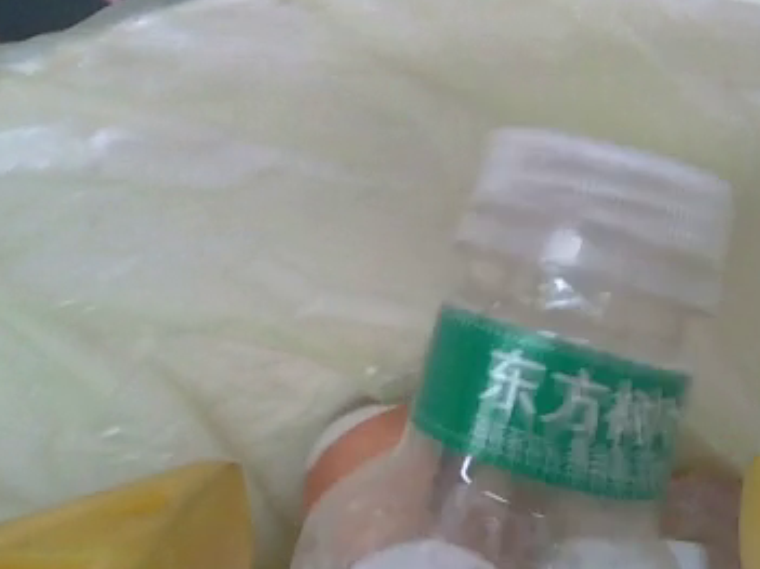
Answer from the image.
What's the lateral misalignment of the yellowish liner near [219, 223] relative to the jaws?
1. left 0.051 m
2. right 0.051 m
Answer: 1
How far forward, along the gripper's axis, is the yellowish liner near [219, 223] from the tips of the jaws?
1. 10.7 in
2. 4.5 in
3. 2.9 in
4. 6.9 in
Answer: 3
